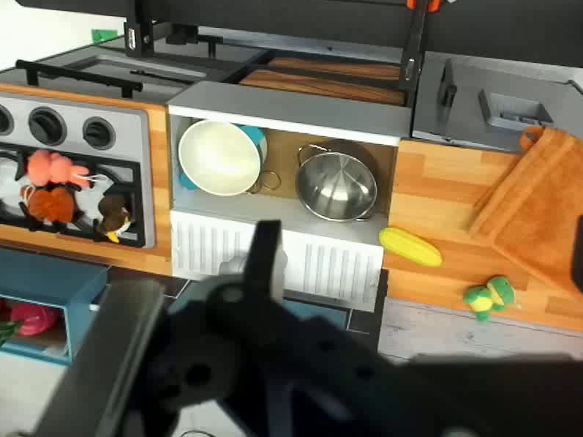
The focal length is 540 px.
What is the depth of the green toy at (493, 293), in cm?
74.4
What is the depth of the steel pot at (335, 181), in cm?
79.3
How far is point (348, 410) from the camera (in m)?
0.077
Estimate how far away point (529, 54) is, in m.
0.502
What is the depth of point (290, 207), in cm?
84.0
